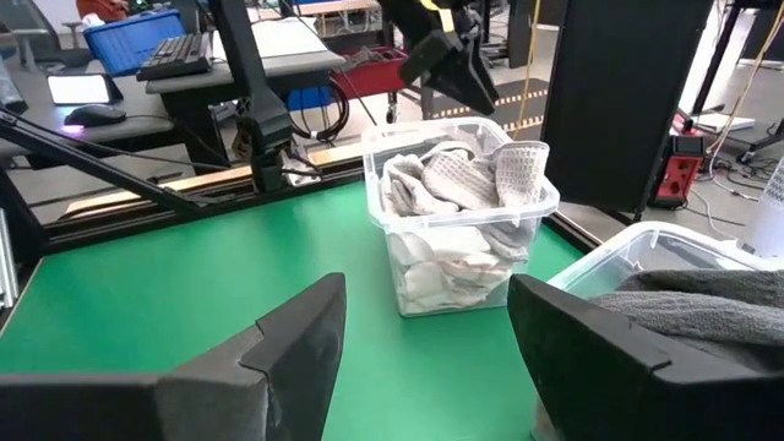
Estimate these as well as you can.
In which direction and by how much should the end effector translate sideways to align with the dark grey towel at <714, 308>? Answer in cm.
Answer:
Right 18.4 cm
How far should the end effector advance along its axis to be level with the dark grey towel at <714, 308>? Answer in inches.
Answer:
4.4 in
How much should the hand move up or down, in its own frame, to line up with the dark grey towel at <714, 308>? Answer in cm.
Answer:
Down 7.8 cm
